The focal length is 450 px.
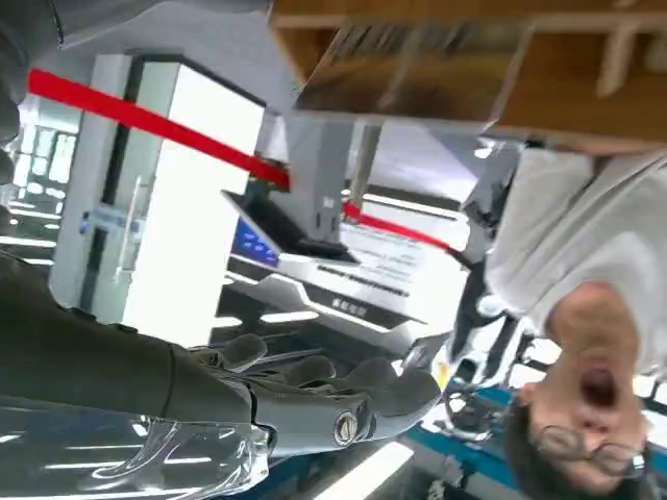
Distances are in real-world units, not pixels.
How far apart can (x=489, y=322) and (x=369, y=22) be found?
5.954 ft

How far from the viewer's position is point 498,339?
1846 mm

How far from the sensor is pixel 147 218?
310.8cm

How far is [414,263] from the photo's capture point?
7.29m

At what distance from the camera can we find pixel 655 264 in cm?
72.0

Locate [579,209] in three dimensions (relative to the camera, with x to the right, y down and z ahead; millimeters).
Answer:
(412, -67, 768)

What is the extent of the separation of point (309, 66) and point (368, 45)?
45mm

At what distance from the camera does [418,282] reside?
725.5cm

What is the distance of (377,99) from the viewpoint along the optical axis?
4.50 inches

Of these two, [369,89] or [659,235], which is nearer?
[369,89]

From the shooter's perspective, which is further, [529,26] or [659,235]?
[659,235]

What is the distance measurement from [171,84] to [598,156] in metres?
2.96

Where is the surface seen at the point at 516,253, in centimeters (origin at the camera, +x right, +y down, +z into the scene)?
(32.4, 0.7, 81.1)

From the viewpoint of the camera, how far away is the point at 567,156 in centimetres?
77.7

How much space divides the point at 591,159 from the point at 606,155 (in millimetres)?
37

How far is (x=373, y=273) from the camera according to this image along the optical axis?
7481 mm

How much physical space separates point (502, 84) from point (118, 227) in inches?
138.37

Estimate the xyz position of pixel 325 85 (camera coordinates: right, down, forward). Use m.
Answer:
(-0.002, -0.044, 0.122)

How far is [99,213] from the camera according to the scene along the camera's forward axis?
334.7cm

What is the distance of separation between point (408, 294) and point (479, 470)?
10.862ft
